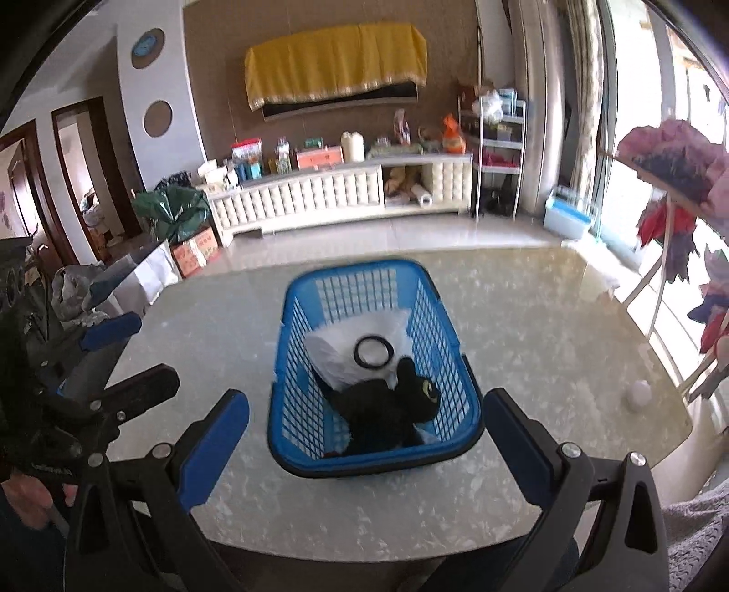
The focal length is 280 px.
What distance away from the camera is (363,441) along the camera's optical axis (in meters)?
0.26

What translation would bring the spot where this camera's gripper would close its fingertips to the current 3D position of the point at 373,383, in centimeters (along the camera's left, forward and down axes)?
(-0.6, 15.5, 4.0)

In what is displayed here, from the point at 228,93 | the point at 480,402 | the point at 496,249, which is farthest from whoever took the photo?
the point at 228,93

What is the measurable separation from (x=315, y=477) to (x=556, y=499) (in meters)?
0.18

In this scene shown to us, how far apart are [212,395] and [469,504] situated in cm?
40.3

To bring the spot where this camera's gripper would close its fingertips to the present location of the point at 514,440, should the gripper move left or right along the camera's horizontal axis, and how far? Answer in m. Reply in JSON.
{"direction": "right", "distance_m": 0.048}

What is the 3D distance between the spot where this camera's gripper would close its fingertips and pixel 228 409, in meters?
0.07

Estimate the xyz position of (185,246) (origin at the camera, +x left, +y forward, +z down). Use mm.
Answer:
(1123, 1438, -400)

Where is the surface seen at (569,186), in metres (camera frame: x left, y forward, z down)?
(-1.473, 1.480, -0.904)

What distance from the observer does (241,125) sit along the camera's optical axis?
4.932ft

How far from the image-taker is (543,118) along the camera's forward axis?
118.6 centimetres

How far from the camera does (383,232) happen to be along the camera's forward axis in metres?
1.64

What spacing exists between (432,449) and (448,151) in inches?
68.66

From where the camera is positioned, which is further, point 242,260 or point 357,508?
point 242,260

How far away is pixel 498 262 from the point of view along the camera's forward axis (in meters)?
0.57

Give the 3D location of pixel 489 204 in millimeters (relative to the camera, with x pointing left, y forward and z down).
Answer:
(-842, 1687, -729)

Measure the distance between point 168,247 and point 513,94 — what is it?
2123 mm

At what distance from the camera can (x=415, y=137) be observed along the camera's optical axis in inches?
60.01

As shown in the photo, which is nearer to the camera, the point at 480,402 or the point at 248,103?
the point at 480,402

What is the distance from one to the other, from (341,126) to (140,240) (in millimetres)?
2658

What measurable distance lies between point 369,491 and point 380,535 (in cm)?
5.7

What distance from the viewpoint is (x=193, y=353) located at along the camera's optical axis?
464 millimetres

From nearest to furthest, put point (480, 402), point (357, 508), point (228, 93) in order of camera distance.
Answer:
point (480, 402) < point (357, 508) < point (228, 93)

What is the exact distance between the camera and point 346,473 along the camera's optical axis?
0.590 ft

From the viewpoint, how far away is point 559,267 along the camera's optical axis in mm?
546

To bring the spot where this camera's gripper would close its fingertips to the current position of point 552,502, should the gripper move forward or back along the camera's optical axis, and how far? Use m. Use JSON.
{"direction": "back", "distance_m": 0.085}

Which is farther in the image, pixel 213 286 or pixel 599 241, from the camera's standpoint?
pixel 599 241
